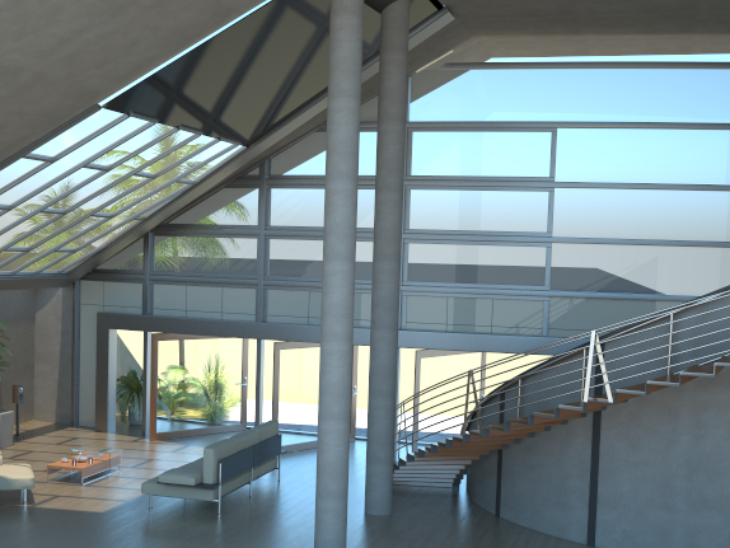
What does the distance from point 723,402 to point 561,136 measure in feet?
21.9

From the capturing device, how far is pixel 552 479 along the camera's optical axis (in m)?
14.5

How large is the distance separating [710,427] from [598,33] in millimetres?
7531

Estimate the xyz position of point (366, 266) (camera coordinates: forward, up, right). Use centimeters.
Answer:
(1939, 13, 3)

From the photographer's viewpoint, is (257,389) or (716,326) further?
(257,389)

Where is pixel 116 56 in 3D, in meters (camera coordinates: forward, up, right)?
(12.55, 2.41, -2.76)

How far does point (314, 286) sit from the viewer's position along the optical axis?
19604 mm

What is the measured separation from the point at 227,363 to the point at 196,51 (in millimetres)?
9260

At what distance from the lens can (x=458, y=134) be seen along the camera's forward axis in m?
19.0

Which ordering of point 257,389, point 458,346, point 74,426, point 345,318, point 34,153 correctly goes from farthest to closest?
1. point 74,426
2. point 257,389
3. point 458,346
4. point 34,153
5. point 345,318

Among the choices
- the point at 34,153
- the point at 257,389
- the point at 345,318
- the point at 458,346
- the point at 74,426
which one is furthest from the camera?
the point at 74,426

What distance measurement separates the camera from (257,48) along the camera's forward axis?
564 inches

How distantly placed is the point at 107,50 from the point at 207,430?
10.5m

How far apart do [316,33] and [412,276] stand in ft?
18.3

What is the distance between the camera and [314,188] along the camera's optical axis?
19.6 metres

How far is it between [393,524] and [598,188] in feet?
22.7

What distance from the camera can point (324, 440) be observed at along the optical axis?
12974mm

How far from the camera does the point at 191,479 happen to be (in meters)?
14.6

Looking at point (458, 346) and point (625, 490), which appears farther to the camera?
point (458, 346)

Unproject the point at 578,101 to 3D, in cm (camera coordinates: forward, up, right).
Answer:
(1861, 278, 344)

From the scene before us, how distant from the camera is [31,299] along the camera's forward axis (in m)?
22.0

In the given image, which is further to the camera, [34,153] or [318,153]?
[318,153]

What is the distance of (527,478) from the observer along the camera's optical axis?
14848 millimetres
